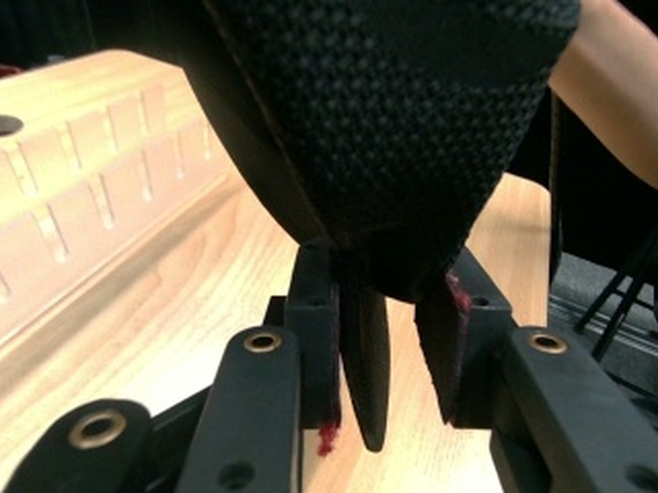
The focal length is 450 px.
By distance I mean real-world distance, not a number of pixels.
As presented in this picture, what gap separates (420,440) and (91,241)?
237 millimetres

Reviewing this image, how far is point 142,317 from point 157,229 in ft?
0.290

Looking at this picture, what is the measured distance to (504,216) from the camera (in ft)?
1.444

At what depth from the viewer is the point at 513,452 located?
0.224 ft

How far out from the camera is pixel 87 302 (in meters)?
0.282

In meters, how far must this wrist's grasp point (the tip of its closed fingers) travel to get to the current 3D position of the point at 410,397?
0.178

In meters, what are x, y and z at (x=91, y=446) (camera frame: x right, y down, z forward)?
(-0.029, 0.024, 0.054)

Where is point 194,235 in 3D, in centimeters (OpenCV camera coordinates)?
(-10.4, -0.9, 34.6)

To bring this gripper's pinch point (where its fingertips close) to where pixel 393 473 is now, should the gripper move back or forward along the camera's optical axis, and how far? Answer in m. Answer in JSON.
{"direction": "forward", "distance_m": 0.115}

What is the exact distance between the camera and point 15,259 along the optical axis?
0.241 meters

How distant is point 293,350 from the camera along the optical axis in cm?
6.9

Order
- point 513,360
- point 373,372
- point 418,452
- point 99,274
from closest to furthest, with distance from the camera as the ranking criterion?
point 513,360 < point 373,372 < point 418,452 < point 99,274

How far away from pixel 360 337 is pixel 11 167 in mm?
303

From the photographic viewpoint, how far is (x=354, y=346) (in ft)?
0.288

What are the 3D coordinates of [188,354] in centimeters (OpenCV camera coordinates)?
(-8.4, 6.4, 26.4)

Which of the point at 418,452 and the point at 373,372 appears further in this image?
the point at 418,452

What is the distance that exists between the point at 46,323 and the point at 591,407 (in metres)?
0.292

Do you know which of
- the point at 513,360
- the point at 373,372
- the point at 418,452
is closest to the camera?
the point at 513,360

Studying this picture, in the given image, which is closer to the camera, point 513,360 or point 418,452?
point 513,360

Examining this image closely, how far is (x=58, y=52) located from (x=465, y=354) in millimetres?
2125

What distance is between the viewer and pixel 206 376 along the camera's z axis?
0.255 metres

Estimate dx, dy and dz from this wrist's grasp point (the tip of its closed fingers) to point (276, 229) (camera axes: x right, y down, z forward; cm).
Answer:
(-5.4, -2.1, 25.6)

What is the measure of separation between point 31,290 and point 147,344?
0.072 metres

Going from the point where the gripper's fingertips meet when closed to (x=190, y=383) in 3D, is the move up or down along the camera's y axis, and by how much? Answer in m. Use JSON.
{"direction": "down", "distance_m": 0.071}

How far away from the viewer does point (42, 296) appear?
266 millimetres

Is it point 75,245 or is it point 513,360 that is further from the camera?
point 75,245

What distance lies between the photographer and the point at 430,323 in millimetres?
90
